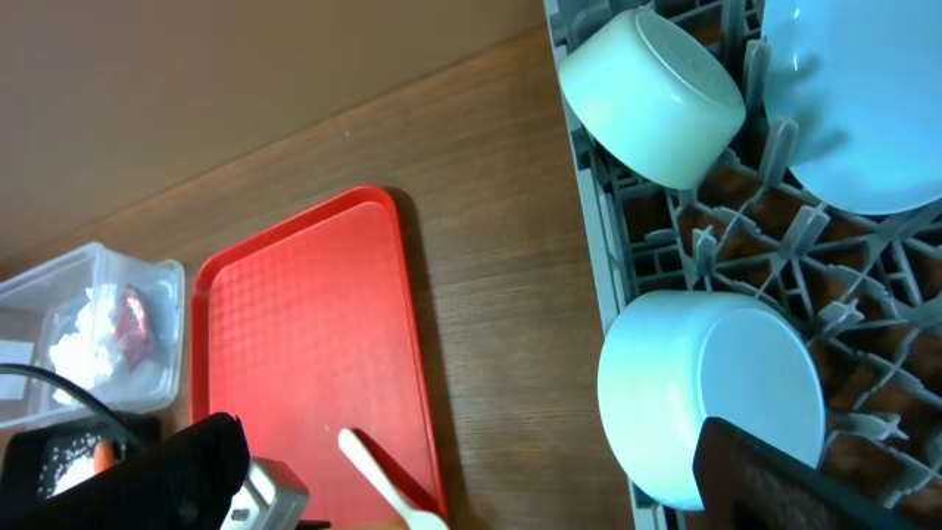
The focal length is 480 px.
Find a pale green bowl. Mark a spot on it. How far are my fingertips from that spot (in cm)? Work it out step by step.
Where the fingertips would meet: at (465, 439), depth ≈ 9.5 cm
Pale green bowl: at (646, 74), depth ≈ 25.5 cm
Forward = object depth - fingertip depth = 25.5 - 9.5 = 16.0 cm
Right of the fingertips ≈ 9.7 cm
Down from the fingertips ≈ -13.6 cm
Total distance = sqrt(forward^2 + right^2 + down^2) = sqrt(16.0^2 + 9.7^2 + (-13.6)^2) = 23.1 cm
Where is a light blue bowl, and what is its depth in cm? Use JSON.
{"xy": [713, 390], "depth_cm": 21.0}
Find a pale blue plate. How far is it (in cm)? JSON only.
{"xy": [869, 102], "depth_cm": 26.5}
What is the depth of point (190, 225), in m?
0.63
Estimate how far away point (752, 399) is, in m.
0.22
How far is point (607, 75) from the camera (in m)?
0.27
